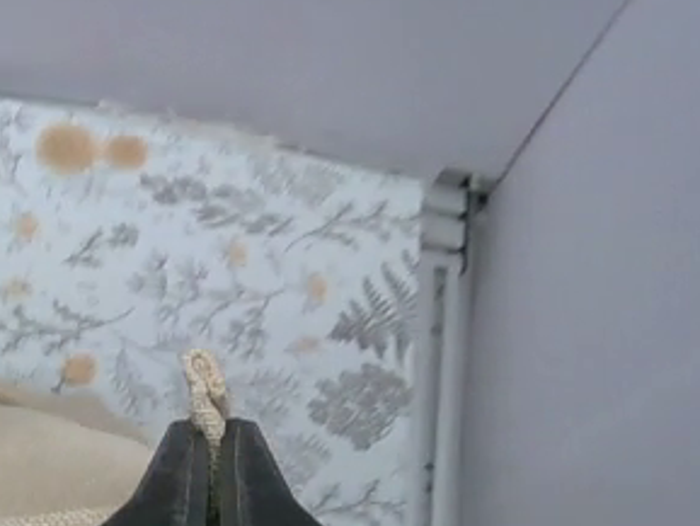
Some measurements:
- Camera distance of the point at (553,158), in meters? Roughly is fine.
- approximately 0.62 m
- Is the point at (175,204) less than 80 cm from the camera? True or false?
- true
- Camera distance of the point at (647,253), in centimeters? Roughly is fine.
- approximately 48 cm
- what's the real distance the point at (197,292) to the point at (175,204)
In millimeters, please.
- approximately 66 mm
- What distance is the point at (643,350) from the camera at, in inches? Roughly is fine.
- approximately 18 in
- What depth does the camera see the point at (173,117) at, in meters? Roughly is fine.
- approximately 0.67 m
